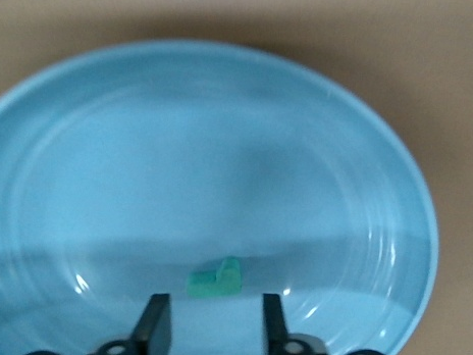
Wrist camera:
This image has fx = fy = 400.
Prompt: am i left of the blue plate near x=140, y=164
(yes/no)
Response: no

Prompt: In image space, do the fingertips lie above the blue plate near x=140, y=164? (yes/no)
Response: no

